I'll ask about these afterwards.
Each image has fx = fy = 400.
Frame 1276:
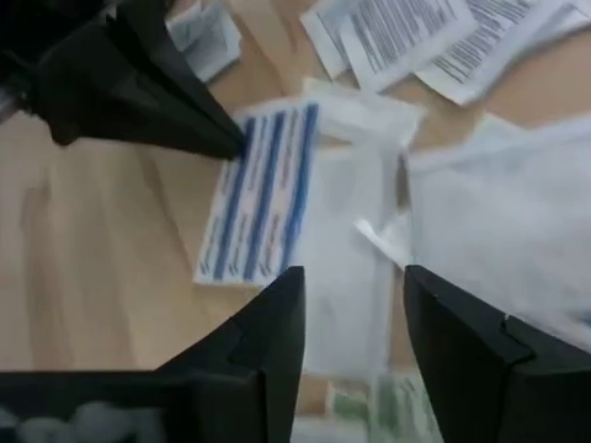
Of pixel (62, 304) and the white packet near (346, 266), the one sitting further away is pixel (62, 304).
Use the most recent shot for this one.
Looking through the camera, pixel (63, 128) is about 18 centimeters away.
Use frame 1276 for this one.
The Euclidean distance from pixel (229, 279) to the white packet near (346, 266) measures 6 centimeters.
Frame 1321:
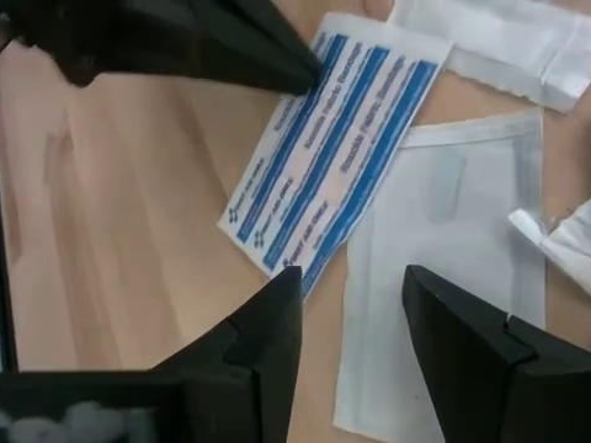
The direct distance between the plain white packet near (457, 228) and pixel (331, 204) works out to 4 centimeters.
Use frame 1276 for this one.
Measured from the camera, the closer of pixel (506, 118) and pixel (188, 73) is pixel (506, 118).
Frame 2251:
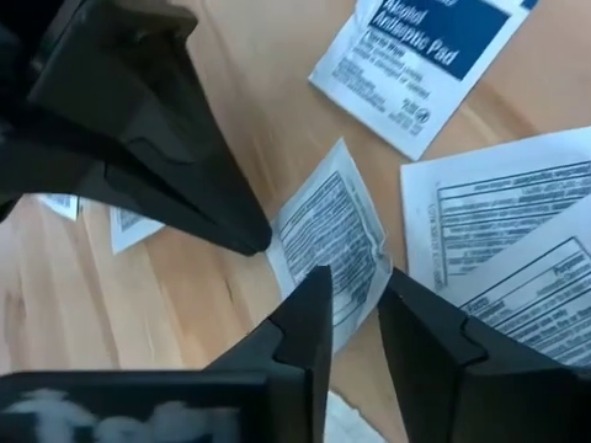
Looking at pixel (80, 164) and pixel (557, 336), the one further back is pixel (80, 164).
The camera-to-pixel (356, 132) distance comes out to 10 centimeters.
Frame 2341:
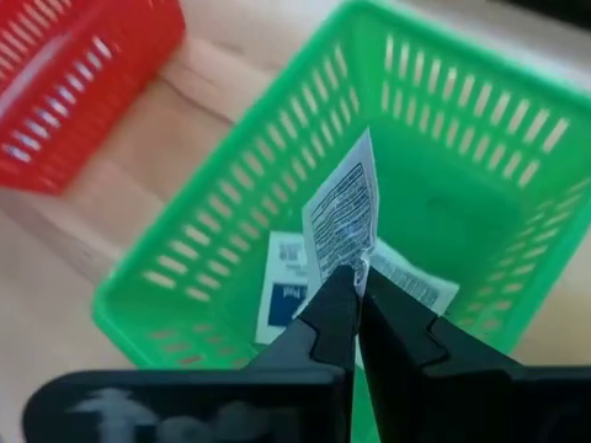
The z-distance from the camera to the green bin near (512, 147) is 15 centimeters.
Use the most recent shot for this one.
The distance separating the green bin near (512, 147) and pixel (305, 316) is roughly 12 centimeters.
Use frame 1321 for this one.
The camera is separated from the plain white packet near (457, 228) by 10 centimeters.
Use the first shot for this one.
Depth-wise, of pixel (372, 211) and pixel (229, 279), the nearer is pixel (372, 211).
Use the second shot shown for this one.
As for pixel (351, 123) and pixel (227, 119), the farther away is pixel (227, 119).
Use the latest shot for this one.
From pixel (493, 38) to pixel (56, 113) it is 22 centimeters.
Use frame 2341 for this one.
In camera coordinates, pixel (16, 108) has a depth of 18 centimeters.
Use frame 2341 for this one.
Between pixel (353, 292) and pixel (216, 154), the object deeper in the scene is pixel (216, 154).
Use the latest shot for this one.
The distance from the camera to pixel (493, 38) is 19 centimeters.
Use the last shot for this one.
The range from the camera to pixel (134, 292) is 14 centimeters.
